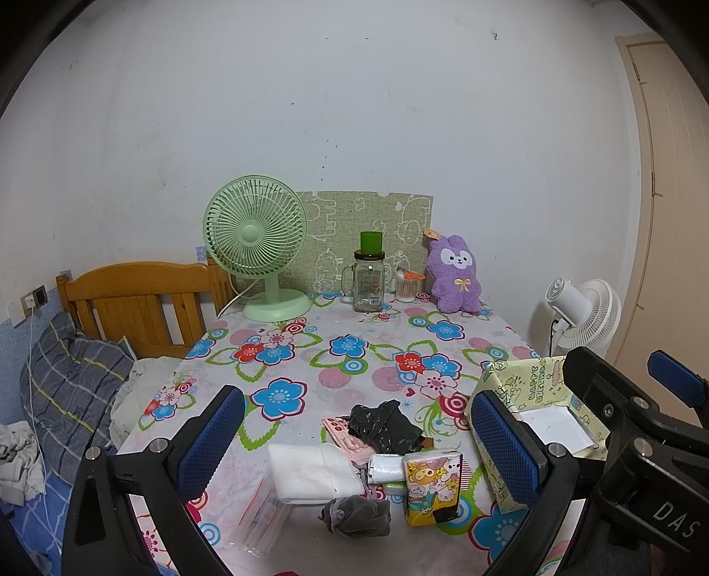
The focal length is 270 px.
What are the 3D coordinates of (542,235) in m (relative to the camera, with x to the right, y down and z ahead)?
(0.619, -0.250, 0.738)

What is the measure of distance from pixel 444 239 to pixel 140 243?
0.952m

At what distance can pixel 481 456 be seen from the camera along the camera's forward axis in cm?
27.5

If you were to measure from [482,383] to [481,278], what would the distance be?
0.587 m

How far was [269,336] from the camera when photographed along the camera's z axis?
1.770 feet

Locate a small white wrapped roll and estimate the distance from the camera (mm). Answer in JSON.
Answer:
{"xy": [387, 468], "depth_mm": 230}

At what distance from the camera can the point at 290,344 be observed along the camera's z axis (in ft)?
1.697

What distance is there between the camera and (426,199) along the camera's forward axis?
691mm

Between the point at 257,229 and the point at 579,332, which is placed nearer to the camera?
the point at 257,229

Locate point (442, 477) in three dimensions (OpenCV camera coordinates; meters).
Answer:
(0.077, 0.152, 0.206)

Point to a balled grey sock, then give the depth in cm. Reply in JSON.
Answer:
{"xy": [358, 516], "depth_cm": 17.6}

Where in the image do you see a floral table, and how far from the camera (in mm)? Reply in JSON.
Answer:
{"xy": [309, 354], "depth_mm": 486}

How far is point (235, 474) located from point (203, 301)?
2.132ft

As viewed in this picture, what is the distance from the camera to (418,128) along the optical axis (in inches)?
23.92

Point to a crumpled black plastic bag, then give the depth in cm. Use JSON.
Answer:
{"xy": [383, 422], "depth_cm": 27.7}

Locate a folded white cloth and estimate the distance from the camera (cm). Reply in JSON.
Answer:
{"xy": [309, 472], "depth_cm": 22.4}

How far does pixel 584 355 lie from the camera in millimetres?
82

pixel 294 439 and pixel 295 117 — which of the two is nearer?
pixel 294 439

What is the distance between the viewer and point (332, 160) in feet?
2.090

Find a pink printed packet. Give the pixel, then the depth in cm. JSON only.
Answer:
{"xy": [338, 429], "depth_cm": 30.7}

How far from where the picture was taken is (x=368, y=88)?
554 millimetres

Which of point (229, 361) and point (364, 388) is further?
point (229, 361)

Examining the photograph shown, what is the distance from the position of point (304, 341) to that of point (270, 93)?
2.174ft
